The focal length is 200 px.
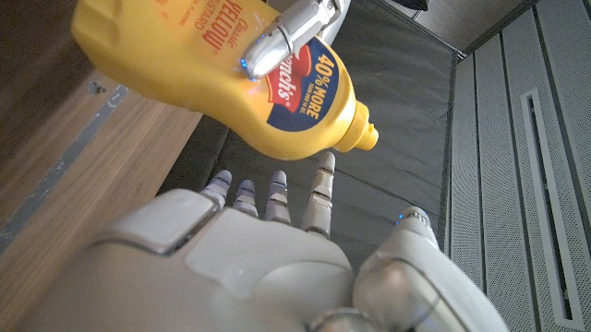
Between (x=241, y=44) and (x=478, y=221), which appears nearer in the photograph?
(x=241, y=44)

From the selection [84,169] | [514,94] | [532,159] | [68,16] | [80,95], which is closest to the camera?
[68,16]

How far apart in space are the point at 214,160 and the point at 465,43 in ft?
6.967

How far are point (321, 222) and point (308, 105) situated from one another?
0.073 m

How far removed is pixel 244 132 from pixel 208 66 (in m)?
0.040

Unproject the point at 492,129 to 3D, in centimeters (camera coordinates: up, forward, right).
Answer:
(25.3, 128.2, 120.9)

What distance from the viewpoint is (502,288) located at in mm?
1015

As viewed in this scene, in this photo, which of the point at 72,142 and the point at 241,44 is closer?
the point at 241,44

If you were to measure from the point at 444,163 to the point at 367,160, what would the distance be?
0.350 metres

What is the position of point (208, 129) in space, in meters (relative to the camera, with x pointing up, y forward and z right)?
(0.105, 0.530, -0.235)

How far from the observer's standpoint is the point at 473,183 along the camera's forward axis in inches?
50.38

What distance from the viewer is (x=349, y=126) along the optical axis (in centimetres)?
15.8

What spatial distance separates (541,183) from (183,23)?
154.1 cm

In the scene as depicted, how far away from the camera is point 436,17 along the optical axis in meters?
1.523

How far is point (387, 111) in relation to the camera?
0.750 metres

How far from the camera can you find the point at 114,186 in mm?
306

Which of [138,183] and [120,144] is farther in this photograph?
[138,183]

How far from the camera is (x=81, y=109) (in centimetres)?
20.6

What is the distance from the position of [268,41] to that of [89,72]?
20.3 cm

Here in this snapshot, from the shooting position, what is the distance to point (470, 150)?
1.356 m

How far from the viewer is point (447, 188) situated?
761mm

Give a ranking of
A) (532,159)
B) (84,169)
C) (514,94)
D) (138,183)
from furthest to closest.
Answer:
1. (514,94)
2. (532,159)
3. (138,183)
4. (84,169)

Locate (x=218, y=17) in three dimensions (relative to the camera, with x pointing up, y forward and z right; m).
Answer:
(0.085, 0.120, -0.047)
